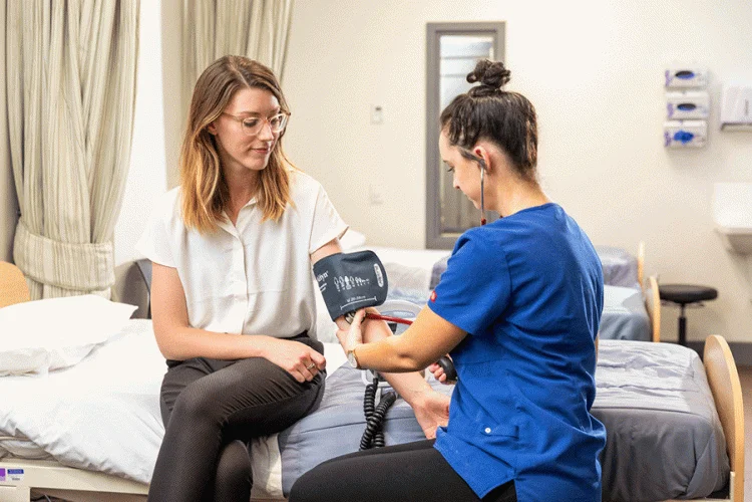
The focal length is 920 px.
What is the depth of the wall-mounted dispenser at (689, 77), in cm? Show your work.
Edge pixels: (664, 78), (708, 78)
Real size ≈ 25.1 cm
Size in pixels = 708 - 664 = 44 px
Distance from the camera = focal length × real size / size in pixels = 920 × 25.1 / 44 = 524.8 cm
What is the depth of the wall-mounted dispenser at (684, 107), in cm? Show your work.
Edge pixels: (665, 106), (710, 105)
Real size ≈ 25.5 cm
Size in pixels = √((710 - 665)² + (106 - 105)²) = 45 px
Distance from the camera = focal length × real size / size in pixels = 920 × 25.5 / 45 = 521.3 cm
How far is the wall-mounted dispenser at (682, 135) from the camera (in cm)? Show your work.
Edge pixels: (663, 134), (707, 133)
Real size ≈ 25.4 cm
Size in pixels = √((707 - 663)² + (134 - 133)²) = 44 px
Distance from the camera = focal length × real size / size in pixels = 920 × 25.4 / 44 = 531.1 cm
